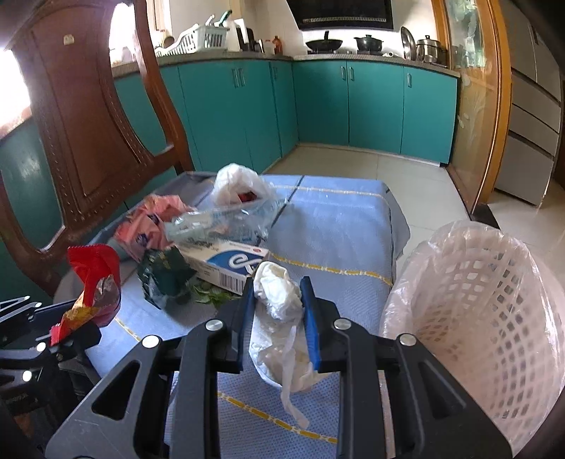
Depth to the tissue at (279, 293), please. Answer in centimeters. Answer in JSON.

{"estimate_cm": 9.9}

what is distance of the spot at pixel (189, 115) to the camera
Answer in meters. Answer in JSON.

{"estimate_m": 0.708}

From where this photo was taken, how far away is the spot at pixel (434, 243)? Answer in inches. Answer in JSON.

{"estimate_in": 6.0}

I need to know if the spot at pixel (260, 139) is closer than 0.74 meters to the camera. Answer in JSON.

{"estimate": false}

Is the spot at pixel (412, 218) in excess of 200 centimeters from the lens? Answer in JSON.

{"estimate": false}

